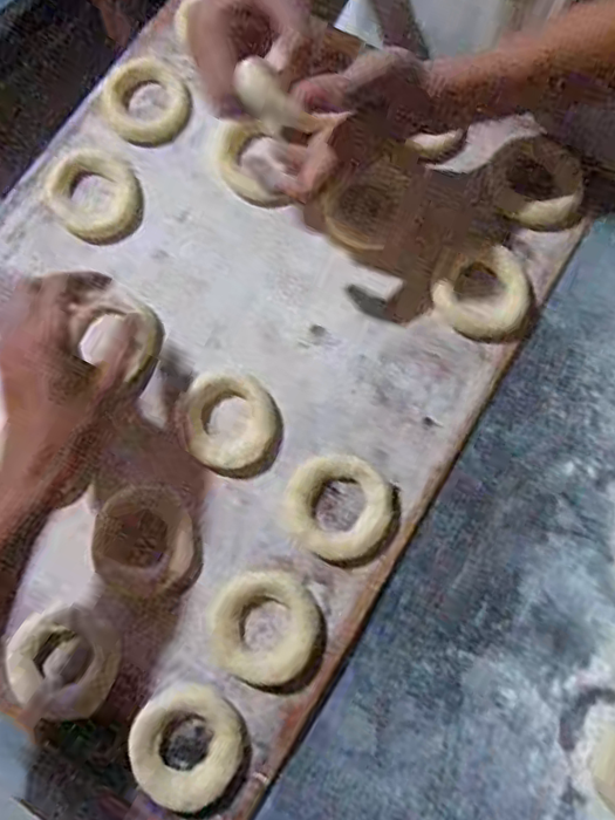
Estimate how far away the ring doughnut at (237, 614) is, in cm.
46.3
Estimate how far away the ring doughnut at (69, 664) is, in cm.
45.8
